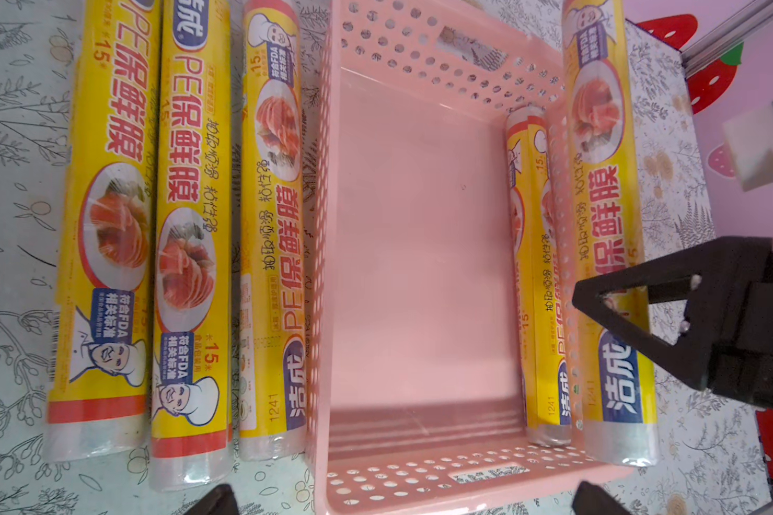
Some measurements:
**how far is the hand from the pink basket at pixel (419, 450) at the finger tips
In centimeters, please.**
About 19.3 cm

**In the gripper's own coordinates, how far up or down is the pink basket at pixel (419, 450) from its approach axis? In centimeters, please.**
Down by 13.9 cm

